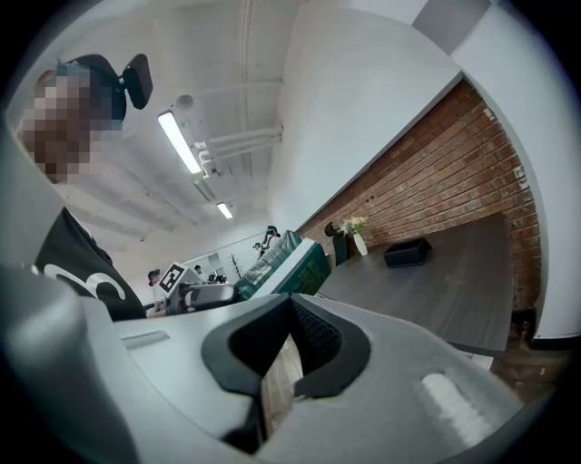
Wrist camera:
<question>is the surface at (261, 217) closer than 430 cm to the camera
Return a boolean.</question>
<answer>False</answer>
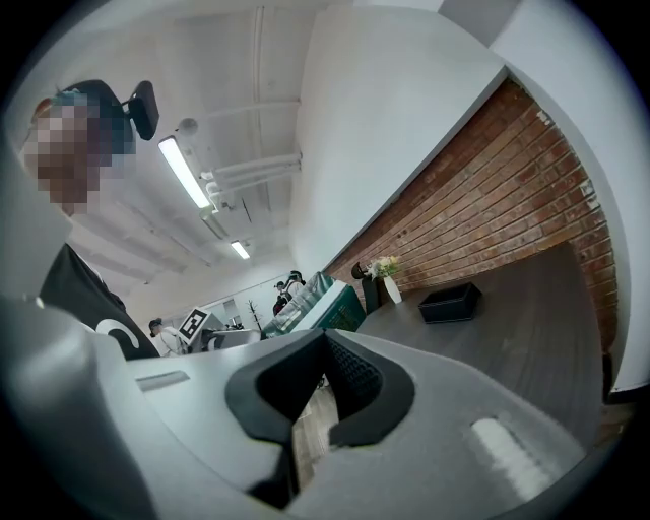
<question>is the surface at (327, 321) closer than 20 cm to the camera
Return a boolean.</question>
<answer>True</answer>
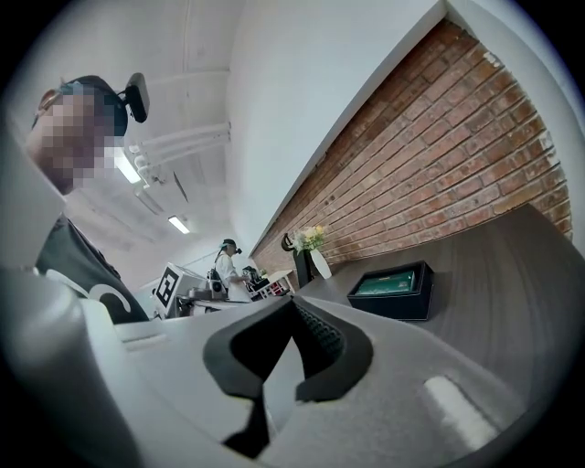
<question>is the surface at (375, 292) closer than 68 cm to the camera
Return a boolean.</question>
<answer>True</answer>
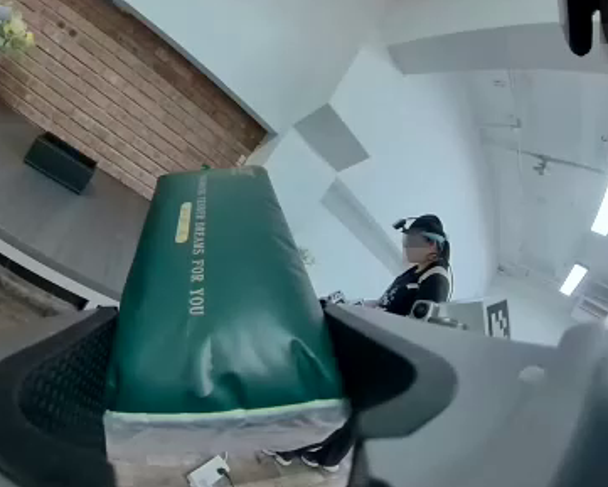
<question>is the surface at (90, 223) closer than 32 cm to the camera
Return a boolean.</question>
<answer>False</answer>
